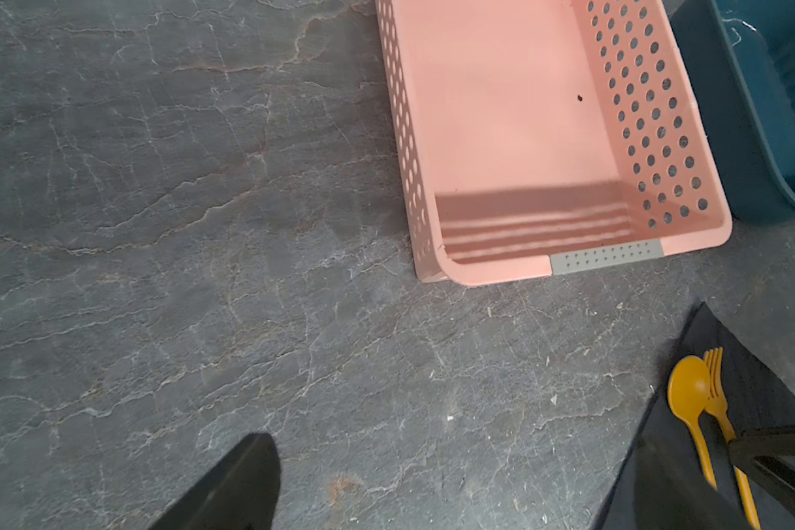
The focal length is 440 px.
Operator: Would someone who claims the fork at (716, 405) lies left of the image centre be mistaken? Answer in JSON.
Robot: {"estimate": "yes"}
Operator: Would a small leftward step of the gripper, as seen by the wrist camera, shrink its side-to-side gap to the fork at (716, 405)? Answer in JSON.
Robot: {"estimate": "no"}
